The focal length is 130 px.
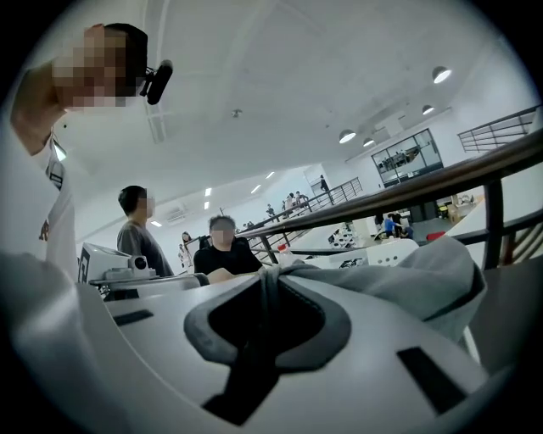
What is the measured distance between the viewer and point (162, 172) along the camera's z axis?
1914mm

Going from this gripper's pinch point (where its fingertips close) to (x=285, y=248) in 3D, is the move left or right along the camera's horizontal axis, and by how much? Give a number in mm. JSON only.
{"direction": "right", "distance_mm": 53}

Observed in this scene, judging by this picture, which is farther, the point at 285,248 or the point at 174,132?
the point at 174,132

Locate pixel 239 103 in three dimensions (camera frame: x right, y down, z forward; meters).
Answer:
(-0.687, -2.247, 2.083)

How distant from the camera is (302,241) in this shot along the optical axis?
307.9 cm

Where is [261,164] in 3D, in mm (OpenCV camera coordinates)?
(-293, -1234, 3095)

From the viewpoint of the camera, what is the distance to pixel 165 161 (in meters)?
1.952

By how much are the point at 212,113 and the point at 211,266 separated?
111.64 inches

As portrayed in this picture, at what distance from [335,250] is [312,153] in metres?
4.252

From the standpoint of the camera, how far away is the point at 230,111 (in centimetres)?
218.0

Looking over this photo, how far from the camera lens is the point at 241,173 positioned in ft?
9.213

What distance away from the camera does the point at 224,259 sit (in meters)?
0.827

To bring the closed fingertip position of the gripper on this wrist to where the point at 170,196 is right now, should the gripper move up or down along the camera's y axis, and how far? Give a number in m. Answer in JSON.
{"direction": "up", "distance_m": 0.375}

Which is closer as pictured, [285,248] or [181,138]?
[285,248]

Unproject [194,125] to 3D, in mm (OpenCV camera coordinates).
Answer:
(-1647, -1859, 2102)

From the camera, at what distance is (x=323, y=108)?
2.758m

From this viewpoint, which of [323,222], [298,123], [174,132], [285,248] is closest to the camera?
[285,248]

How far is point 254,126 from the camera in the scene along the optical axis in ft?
9.531

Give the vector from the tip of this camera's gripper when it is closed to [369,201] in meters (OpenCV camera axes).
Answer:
(0.347, -0.096, 0.281)

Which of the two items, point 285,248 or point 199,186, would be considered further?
point 199,186

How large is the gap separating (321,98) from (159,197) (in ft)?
13.849

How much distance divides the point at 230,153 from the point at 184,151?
38.95 inches

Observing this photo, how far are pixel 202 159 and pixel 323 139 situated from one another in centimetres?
421.7

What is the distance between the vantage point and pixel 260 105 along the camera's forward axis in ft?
7.534

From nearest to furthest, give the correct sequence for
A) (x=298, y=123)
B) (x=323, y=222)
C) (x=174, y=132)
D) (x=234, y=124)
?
(x=323, y=222) → (x=174, y=132) → (x=234, y=124) → (x=298, y=123)

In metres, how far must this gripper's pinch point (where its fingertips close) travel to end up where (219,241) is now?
0.887

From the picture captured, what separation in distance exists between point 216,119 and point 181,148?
977mm
